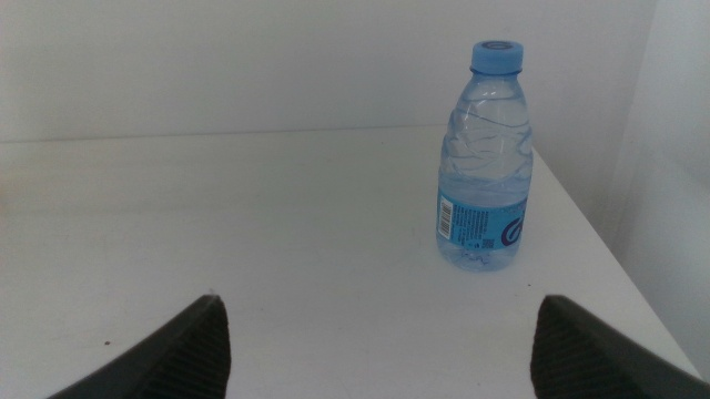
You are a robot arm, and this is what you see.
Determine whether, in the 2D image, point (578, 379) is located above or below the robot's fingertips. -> Below
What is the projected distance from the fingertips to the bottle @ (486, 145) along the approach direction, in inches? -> Roughly 9.1 in
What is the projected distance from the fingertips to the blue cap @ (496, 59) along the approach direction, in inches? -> Roughly 8.7 in
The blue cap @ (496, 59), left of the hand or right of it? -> Right
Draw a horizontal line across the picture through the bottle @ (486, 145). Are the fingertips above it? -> No
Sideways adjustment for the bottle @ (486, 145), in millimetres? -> 82 mm right
